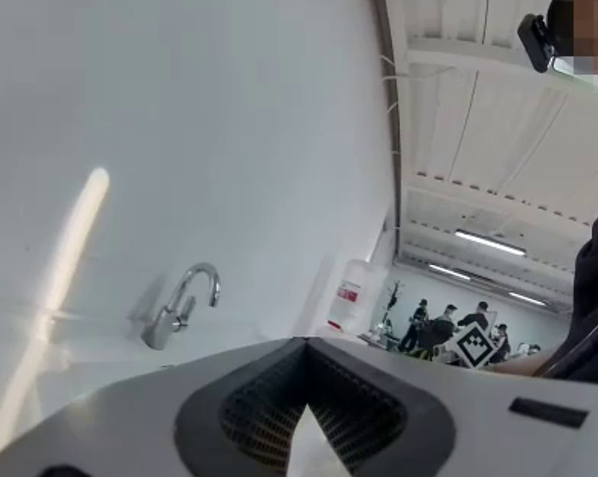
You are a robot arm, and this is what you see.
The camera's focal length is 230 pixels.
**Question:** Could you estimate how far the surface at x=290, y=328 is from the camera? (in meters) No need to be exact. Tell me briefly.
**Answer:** It's roughly 1.4 metres from the lens.

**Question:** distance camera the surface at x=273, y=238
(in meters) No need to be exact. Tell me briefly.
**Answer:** 1.0 metres, roughly.

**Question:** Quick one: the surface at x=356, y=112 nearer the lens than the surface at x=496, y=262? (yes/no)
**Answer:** Yes.

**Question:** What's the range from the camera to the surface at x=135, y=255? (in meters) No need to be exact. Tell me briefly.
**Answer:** 0.5 metres, roughly.

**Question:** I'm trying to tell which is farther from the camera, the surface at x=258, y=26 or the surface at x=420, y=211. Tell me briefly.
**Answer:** The surface at x=420, y=211 is further away.

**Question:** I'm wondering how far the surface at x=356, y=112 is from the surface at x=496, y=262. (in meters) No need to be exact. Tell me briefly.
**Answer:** About 5.7 metres.

